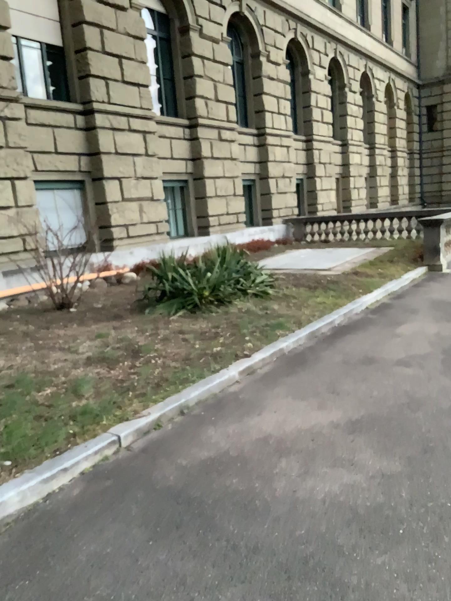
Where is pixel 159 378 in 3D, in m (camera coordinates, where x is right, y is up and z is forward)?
(-0.56, -0.73, 4.33)

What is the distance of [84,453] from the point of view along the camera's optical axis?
10.3 feet

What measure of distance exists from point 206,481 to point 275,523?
54cm

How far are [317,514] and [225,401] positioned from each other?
5.20 ft

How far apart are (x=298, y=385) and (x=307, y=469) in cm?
139

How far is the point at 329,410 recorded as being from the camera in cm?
373

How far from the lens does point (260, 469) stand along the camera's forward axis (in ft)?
9.76

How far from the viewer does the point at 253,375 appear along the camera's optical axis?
460 centimetres

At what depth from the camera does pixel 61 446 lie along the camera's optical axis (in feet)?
10.5

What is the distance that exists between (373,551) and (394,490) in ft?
1.69

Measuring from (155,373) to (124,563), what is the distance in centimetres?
224

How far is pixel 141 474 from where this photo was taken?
299 cm

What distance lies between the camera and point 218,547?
2.33 metres

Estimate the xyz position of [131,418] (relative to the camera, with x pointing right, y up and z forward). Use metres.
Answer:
(-0.66, -0.89, 3.59)

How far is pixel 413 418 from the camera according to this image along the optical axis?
351 cm

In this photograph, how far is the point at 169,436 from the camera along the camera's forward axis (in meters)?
3.44

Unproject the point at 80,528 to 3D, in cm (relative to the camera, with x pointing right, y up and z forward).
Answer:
(-73, -118, 253)
